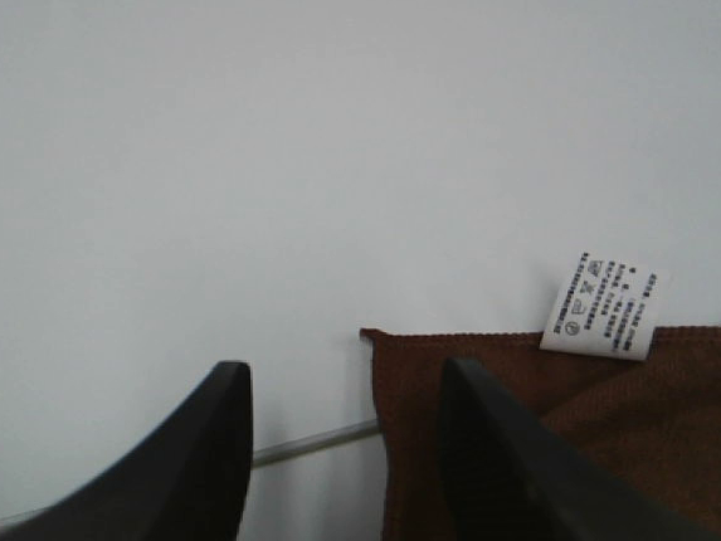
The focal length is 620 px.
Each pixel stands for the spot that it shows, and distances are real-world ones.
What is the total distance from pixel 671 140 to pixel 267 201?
0.17 meters

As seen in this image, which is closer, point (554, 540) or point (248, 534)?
point (554, 540)

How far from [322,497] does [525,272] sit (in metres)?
0.10

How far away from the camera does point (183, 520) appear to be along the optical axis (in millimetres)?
74

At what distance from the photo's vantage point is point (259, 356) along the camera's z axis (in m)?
0.19

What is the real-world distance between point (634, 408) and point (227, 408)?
0.13 meters

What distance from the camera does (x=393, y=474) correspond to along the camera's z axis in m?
0.17

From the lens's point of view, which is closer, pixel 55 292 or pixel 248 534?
pixel 248 534

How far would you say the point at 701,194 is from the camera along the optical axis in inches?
9.44

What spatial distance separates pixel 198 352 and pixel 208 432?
0.10m

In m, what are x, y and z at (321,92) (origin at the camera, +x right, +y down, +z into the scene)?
(-0.017, -0.079, 0.273)

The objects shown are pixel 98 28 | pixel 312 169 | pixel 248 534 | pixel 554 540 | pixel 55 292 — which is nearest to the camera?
pixel 554 540

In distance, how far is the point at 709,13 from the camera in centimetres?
33.0

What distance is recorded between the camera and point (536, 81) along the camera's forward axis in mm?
284

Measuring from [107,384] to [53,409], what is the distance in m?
0.01

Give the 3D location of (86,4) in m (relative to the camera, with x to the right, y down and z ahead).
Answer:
(-0.138, -0.134, 0.306)

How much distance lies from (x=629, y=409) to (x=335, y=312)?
89 mm

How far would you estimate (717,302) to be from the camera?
208 mm

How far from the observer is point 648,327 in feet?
0.60

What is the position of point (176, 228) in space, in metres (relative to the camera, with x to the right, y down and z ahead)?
(-0.065, -0.015, 0.218)

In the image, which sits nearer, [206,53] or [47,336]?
[47,336]

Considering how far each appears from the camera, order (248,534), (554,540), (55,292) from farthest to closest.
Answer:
(55,292) → (248,534) → (554,540)

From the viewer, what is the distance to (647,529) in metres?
0.07
